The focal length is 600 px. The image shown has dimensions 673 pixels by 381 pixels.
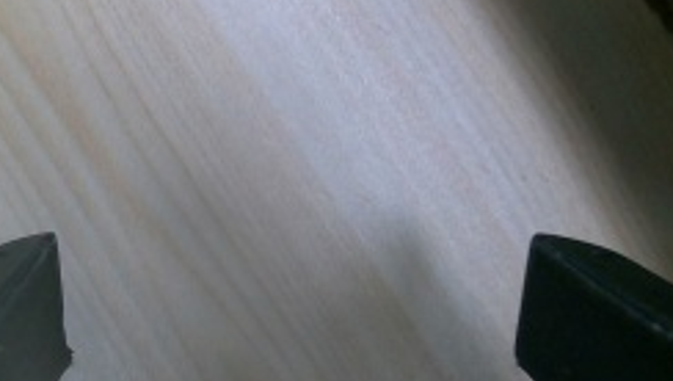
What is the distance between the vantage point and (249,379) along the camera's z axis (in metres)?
0.131

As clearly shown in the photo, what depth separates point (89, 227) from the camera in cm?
12.6

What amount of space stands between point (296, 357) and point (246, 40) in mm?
70

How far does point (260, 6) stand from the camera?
0.426 feet

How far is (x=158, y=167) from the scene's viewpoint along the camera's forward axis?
0.128 metres

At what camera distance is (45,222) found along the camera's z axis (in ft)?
0.408

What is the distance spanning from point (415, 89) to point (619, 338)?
70 mm

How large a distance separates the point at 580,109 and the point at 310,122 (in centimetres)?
5.7

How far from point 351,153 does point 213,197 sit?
1.23 inches

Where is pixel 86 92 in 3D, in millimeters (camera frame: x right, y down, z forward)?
(-54, -22, 125)

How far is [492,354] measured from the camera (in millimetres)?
137

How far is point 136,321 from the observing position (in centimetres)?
12.8

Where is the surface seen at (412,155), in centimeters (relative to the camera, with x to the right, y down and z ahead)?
(1.6, -0.7, 13.4)

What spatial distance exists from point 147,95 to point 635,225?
4.29 inches

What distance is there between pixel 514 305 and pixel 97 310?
0.302 feet

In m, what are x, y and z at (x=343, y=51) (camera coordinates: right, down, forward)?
(0.001, -0.030, 0.132)

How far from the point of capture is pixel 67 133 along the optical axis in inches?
4.92

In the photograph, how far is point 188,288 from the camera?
12.9 centimetres
